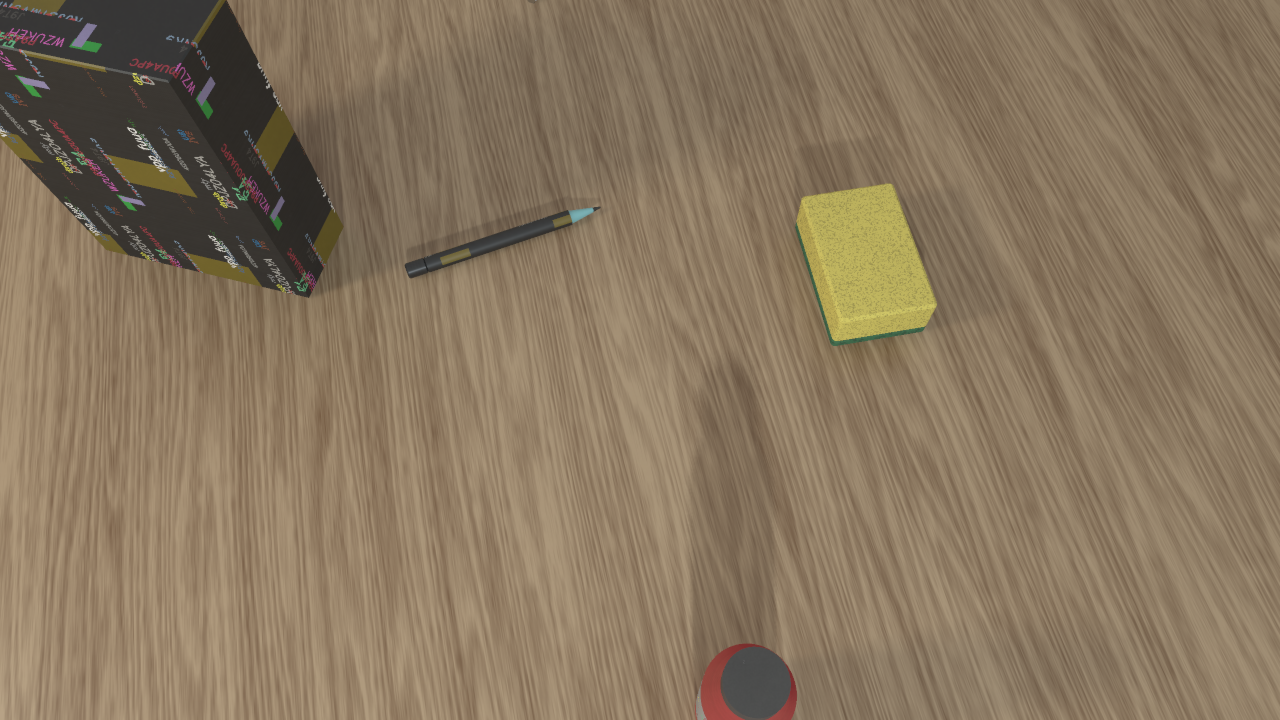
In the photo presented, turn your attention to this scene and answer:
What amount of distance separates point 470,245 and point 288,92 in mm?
213

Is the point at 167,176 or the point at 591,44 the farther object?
the point at 591,44

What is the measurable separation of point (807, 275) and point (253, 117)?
358 mm

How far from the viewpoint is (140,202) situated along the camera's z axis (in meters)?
0.575

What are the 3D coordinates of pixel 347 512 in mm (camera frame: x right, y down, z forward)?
(-177, 92, 569)

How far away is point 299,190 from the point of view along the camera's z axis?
59.2cm

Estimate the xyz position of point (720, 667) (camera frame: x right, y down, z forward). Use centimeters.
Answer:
(3.7, 14.2, 43.6)

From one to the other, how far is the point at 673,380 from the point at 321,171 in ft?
1.001

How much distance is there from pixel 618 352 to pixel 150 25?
317 mm

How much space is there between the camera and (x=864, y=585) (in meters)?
0.545

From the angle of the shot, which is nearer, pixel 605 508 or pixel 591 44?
pixel 605 508

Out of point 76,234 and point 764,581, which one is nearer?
point 764,581

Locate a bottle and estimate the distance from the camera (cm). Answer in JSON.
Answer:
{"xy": [746, 686], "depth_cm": 41.1}

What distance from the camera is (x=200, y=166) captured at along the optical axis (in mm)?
516

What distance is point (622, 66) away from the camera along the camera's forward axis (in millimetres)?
726

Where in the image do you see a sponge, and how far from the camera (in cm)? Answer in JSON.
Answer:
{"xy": [864, 264], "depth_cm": 60.2}

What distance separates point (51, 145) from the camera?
540 millimetres

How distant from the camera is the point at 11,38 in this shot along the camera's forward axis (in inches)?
18.34

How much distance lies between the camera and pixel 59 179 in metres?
0.577
